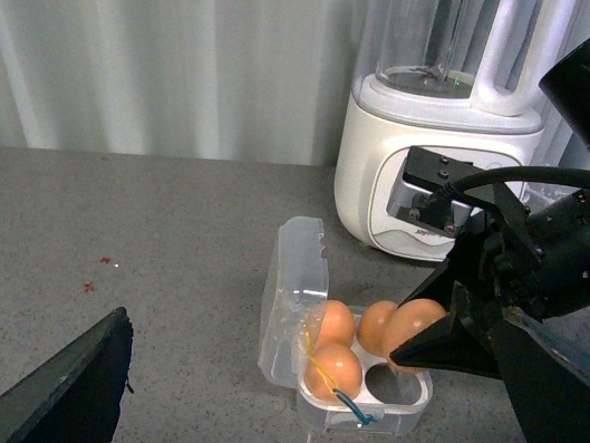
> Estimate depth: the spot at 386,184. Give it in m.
0.454
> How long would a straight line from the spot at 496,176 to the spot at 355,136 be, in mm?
283
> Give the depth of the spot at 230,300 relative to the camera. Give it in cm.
43.7
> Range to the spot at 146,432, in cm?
30.6
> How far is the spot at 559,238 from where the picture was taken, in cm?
22.6
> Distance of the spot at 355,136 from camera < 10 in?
no
